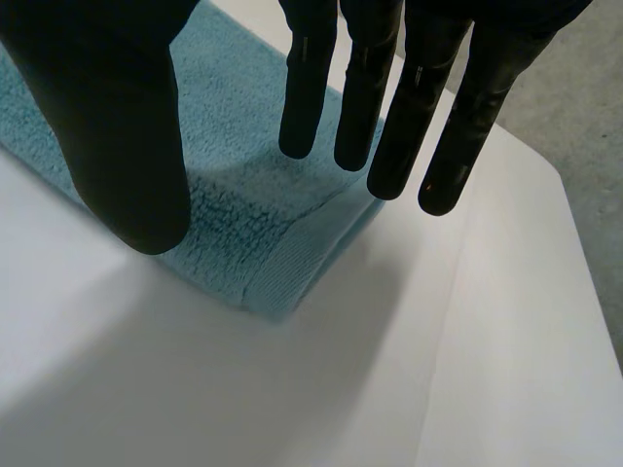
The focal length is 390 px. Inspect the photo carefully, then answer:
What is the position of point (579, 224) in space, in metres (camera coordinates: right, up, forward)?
(0.433, 0.010, 0.605)

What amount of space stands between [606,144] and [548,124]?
8.2cm

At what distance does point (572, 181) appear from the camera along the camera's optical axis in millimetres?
583

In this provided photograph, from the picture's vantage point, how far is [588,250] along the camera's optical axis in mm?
618

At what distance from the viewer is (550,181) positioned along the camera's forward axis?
48.1 centimetres

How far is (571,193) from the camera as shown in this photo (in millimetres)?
591

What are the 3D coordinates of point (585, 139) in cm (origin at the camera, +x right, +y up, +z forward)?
(40.2, 13.2, 55.1)

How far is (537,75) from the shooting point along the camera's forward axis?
0.54 metres

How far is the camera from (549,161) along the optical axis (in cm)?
58.3

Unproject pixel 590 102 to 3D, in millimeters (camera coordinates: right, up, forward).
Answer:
(393, 178, 529)

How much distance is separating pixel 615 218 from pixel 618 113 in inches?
6.32

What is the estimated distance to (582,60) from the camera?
511mm

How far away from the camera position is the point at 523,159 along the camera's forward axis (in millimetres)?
508

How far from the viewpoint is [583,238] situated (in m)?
0.61
